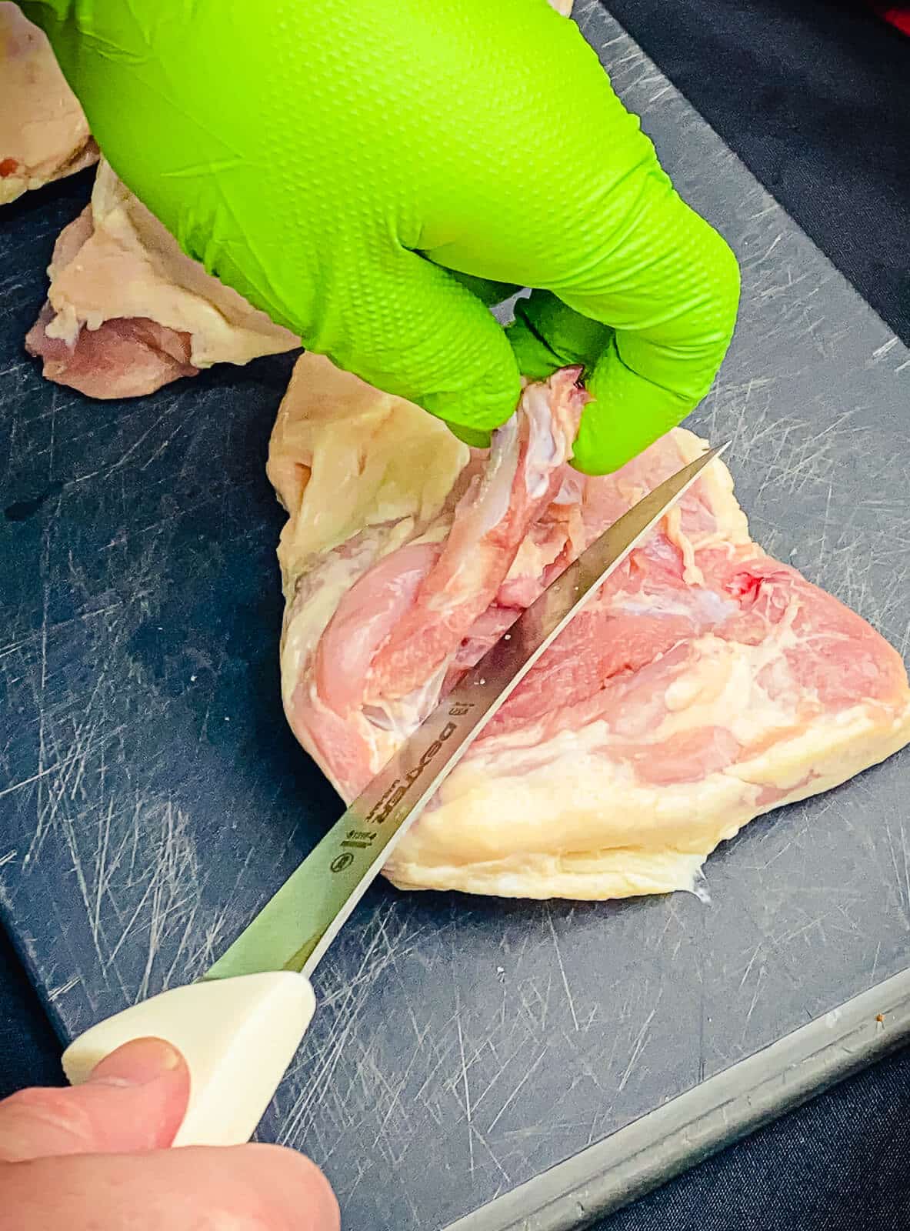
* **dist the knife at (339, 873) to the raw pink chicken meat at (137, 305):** 18.3 cm
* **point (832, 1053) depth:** 40.4 cm
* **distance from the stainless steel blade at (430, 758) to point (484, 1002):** 6.1 cm
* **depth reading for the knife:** 34.8 cm
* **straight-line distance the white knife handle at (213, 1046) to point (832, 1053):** 17.1 cm
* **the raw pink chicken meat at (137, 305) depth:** 45.6 cm
